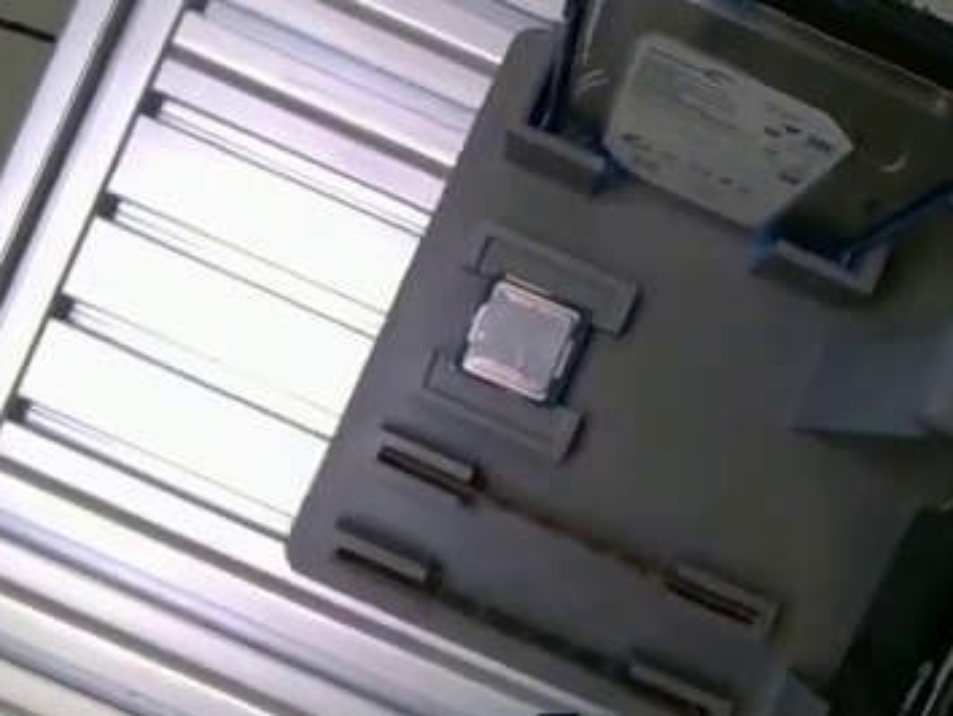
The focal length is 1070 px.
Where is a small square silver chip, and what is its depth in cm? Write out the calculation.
Position in the image: (520, 340)
Opposite edges: (472, 319), (569, 359)
Size in the image = √((569 - 472)² + (359 - 319)²) = 105 px
Actual size ≈ 3.5 cm
Distance = focal length · actual size / size in the image = 1070 · 3.5 / 105 = 35.7 cm
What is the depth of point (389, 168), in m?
0.37
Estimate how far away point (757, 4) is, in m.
0.22
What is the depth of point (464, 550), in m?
0.37
